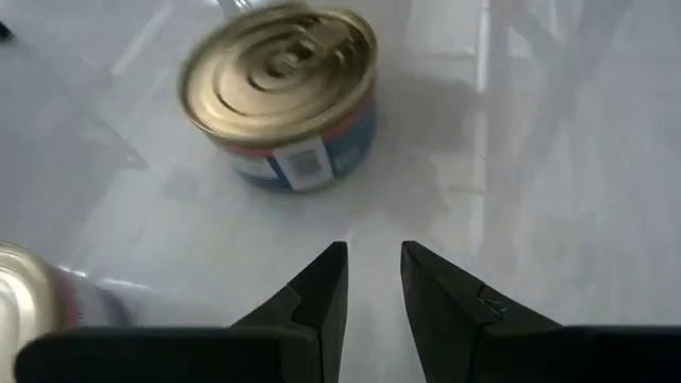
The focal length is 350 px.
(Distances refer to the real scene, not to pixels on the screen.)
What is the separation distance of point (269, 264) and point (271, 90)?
7.2cm

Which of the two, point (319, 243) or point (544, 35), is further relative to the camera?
point (544, 35)

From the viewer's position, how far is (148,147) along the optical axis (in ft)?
0.63

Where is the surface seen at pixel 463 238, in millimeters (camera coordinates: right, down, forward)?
(48, 18, 139)

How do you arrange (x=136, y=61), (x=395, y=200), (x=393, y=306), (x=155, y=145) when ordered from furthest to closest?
1. (x=136, y=61)
2. (x=155, y=145)
3. (x=395, y=200)
4. (x=393, y=306)

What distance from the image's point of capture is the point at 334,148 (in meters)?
0.14

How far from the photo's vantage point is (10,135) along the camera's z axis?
214 millimetres

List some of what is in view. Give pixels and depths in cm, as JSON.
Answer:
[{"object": "can", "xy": [283, 90], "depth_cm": 14.2}]

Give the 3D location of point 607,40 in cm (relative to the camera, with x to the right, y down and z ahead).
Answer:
(14.2, -8.3, 18.4)

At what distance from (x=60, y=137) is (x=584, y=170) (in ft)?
0.93

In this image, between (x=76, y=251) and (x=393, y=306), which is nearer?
(x=393, y=306)

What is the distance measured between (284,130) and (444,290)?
8.7cm

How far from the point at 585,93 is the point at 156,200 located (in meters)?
0.22

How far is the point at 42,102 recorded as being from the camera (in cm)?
22.7

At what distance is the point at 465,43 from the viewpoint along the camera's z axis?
0.20m

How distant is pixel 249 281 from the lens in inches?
5.63

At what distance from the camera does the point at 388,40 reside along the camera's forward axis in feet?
0.69

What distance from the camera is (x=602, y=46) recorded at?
0.18 m
